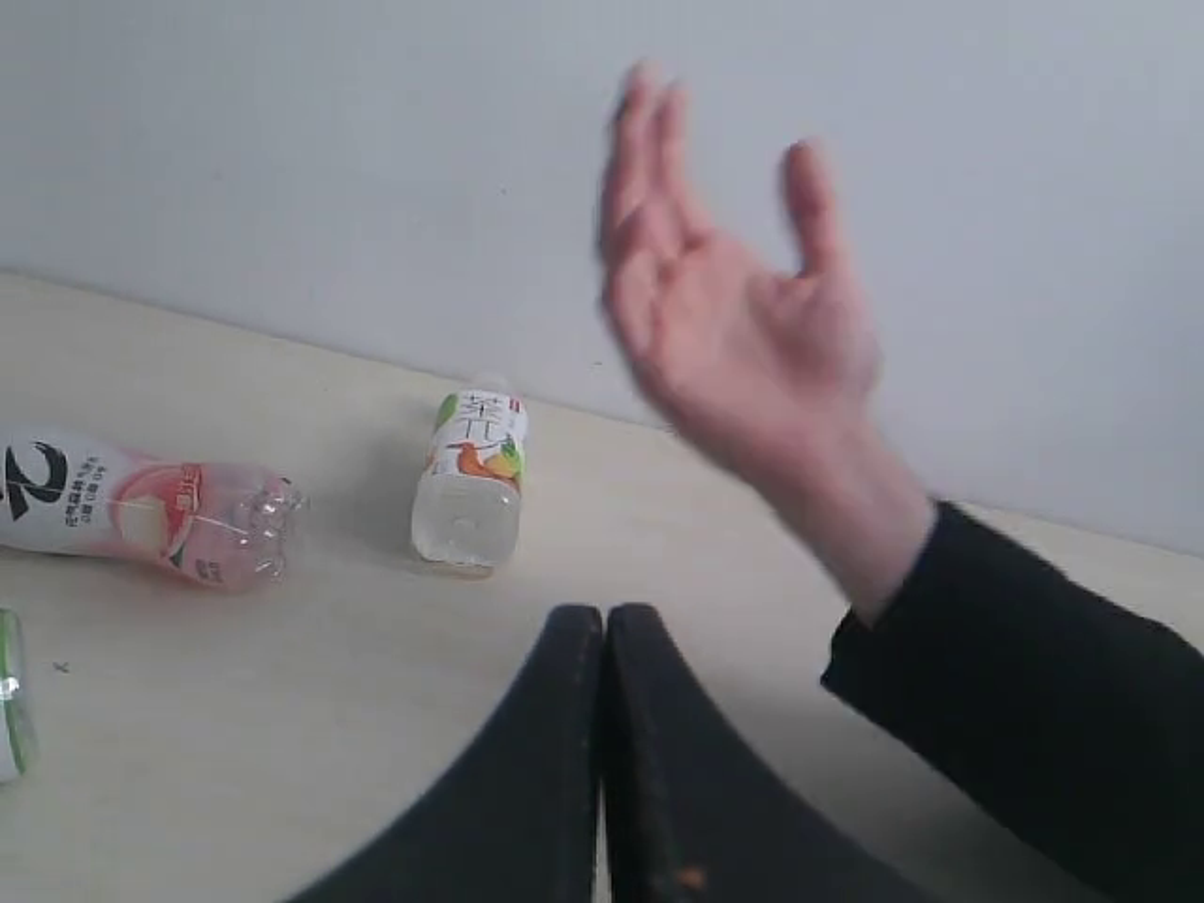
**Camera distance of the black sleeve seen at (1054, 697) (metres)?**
Around 0.315m

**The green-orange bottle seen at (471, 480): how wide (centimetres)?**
Around 5.9cm

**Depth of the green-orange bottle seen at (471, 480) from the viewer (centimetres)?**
Around 53.2cm

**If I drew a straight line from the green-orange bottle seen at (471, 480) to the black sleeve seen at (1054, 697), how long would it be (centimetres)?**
Around 31.9cm

